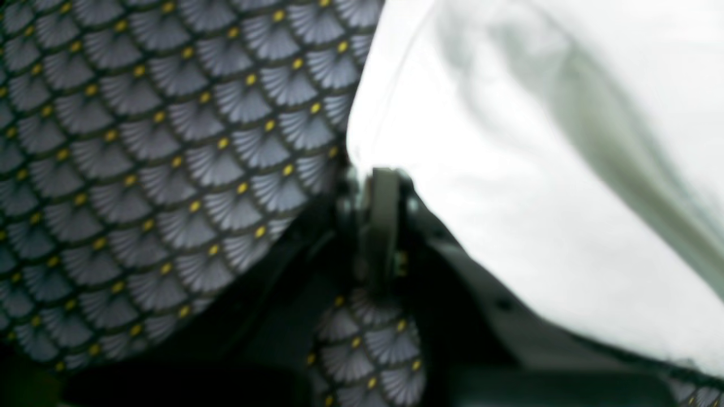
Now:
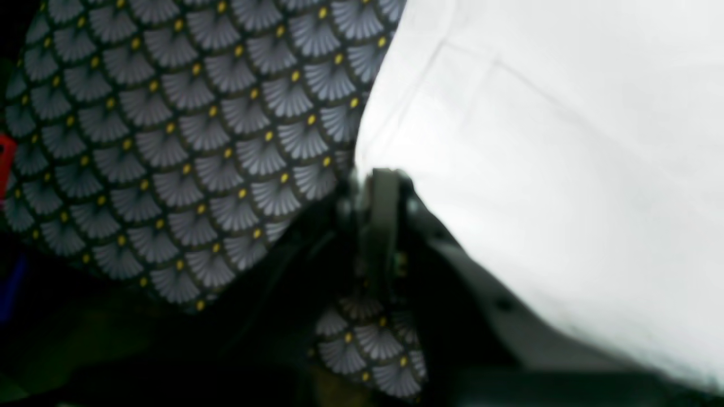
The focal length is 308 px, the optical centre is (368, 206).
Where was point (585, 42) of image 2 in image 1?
[516, 104]
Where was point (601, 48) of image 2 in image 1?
[532, 110]
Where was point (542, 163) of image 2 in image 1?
[482, 226]
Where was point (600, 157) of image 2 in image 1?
[539, 219]
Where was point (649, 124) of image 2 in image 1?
[585, 184]
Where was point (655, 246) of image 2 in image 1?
[600, 309]
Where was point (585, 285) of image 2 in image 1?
hidden
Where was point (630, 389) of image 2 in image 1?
on the gripper
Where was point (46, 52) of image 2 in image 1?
out of view
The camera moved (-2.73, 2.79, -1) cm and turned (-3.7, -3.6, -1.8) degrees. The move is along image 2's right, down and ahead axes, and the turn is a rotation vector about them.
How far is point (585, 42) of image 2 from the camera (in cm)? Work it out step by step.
In image 1: (516, 104)
Lens distortion: small
With the camera's turn undone = (516, 104) rotated by (3.7, 3.6, 1.8) degrees = (548, 83)
Disparity in y = 83 - 42 = 41 px
Pixels from centre = 83 - 206 = -123 px
Depth = (focal length * move down - pixels from centre * move ahead) / disparity = (308 * 2.79 - (-123) * (-1)) / 41 = (859.32 - 123) / 41 = 736.32 / 41 = 18.0 cm
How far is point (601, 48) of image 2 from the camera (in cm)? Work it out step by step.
In image 1: (532, 110)
Lens distortion: small
With the camera's turn undone = (532, 110) rotated by (3.7, 3.6, 1.8) degrees = (565, 89)
Disparity in y = 89 - 48 = 41 px
Pixels from centre = 89 - 206 = -117 px
Depth = (focal length * move down - pixels from centre * move ahead) / disparity = (308 * 2.79 - (-117) * (-1)) / 41 = (859.32 - 117) / 41 = 742.32 / 41 = 18.1 cm
